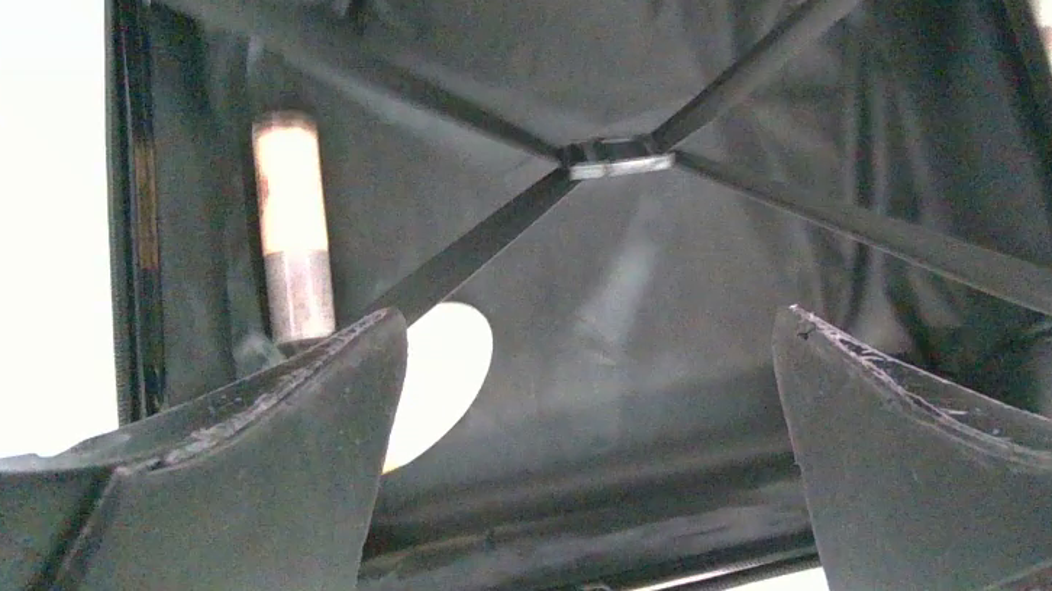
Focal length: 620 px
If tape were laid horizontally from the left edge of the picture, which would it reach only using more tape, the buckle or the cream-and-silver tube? the buckle
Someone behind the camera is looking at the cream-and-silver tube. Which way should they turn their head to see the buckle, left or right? right
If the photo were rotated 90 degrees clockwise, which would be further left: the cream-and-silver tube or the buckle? the cream-and-silver tube
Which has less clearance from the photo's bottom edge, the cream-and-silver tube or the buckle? the cream-and-silver tube
